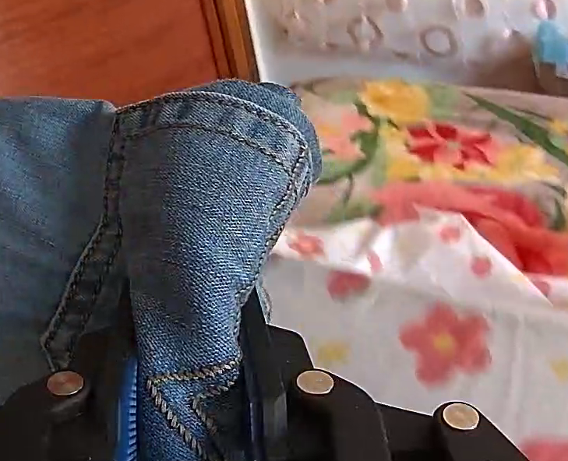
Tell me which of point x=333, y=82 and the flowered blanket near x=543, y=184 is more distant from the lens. point x=333, y=82
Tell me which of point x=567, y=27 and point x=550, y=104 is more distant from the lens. point x=567, y=27
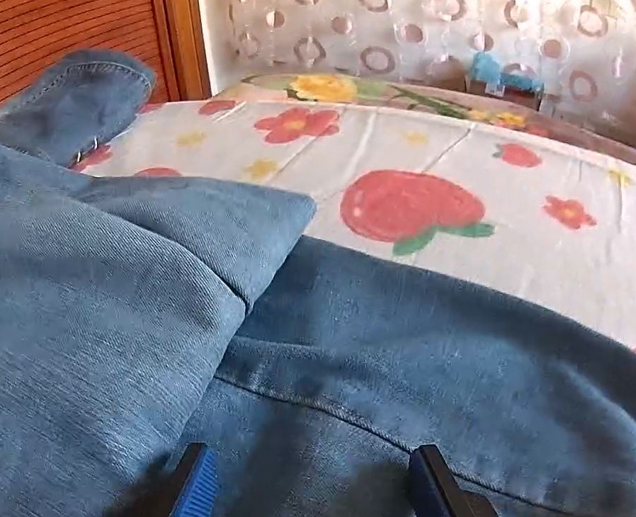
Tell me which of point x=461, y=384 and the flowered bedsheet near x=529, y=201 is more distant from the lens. the flowered bedsheet near x=529, y=201
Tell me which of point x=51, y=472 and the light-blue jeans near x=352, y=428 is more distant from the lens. the light-blue jeans near x=352, y=428
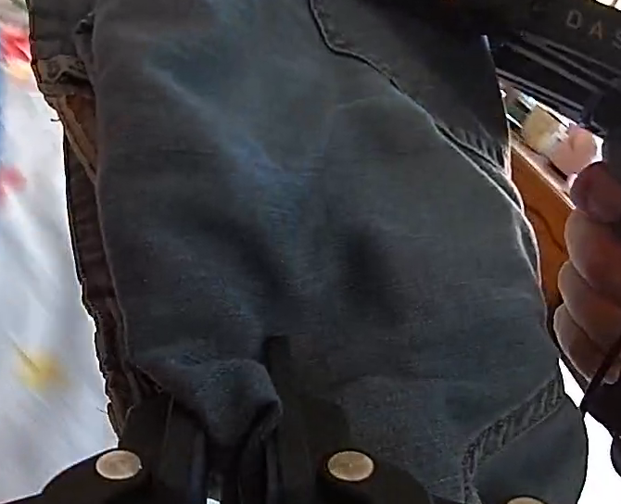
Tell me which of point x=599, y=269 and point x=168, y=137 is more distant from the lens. point x=599, y=269
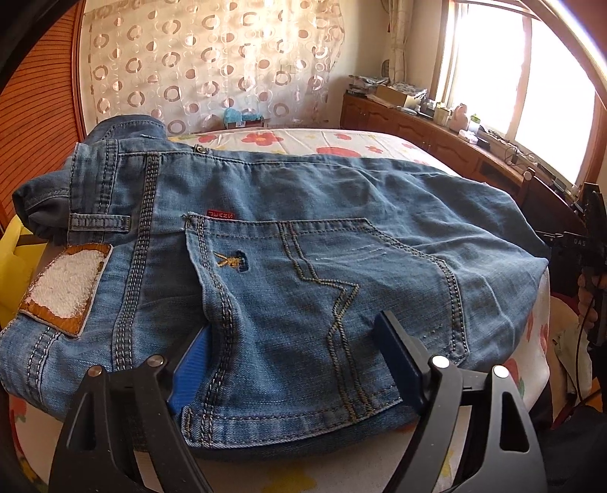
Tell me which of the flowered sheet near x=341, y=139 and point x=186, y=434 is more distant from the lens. the flowered sheet near x=341, y=139
